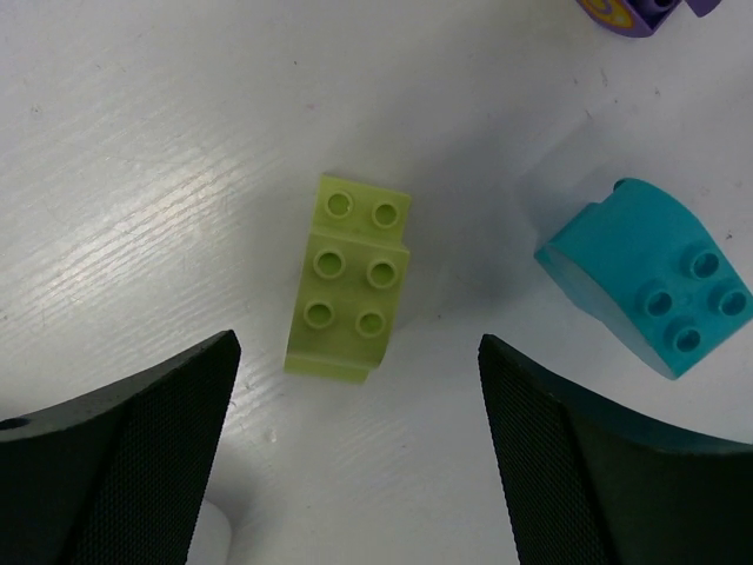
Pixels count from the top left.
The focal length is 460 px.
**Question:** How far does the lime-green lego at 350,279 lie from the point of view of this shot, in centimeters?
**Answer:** About 13.6 cm.

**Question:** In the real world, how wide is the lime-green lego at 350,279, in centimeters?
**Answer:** About 3.0 cm.

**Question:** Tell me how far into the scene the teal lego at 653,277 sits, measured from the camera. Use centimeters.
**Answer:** About 12.6 cm.

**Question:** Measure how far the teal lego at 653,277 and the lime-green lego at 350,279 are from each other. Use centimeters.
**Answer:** About 8.5 cm.

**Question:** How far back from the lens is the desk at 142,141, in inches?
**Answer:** About 6.2 in.

